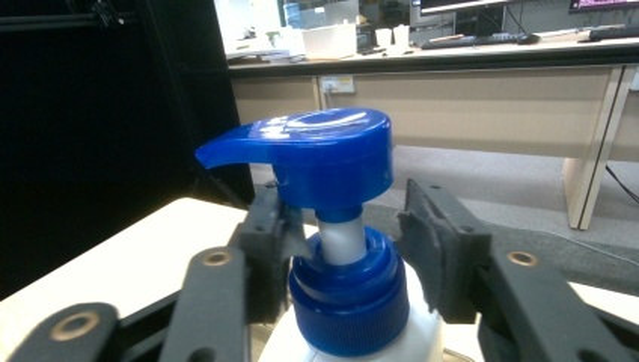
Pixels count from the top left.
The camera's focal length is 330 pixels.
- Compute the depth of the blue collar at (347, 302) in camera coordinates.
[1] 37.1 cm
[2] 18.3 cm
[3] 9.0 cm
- 3
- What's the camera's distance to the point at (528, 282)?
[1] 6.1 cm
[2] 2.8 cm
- 1
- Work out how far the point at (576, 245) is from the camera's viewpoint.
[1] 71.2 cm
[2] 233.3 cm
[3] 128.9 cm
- 3
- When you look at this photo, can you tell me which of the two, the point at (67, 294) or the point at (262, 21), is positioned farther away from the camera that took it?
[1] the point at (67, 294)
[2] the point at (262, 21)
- 2
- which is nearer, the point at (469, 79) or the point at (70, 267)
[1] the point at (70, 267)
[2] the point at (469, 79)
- 1
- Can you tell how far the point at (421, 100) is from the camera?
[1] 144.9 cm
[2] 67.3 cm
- 1
